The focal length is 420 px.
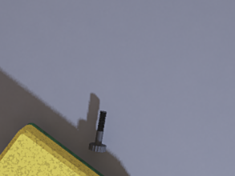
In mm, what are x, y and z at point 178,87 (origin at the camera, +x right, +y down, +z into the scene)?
(34, 0, 233)

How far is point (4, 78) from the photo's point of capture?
23.1 cm

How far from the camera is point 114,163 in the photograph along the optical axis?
23.5 cm

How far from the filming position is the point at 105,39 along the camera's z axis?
23.1 centimetres

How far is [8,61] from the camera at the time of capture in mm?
231

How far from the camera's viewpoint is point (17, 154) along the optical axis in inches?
8.23

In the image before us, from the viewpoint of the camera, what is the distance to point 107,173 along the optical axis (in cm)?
23.5

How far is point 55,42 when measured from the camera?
0.230 m

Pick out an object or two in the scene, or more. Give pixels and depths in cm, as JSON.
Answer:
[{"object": "bolt", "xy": [100, 134], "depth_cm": 22.7}]

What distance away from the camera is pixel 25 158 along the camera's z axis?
20.9 centimetres

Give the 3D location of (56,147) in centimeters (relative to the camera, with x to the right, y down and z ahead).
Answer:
(-3.2, 3.1, 21.9)
